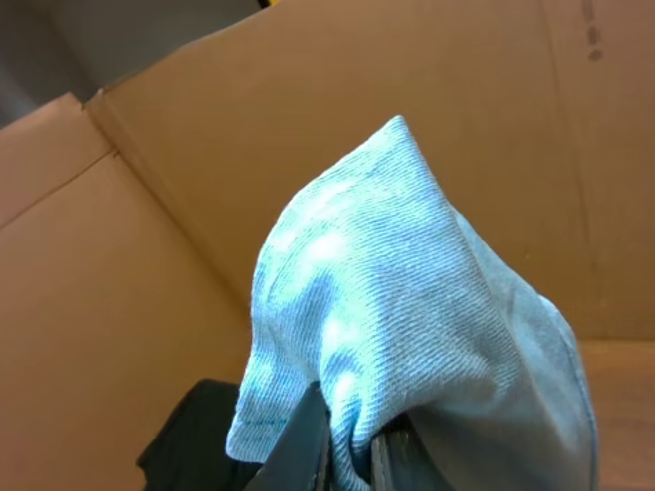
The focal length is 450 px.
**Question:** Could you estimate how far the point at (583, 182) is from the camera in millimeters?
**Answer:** about 627 mm

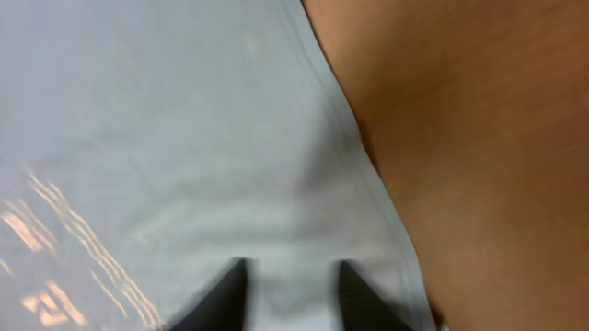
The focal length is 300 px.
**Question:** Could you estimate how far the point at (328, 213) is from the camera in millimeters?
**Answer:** about 213 mm

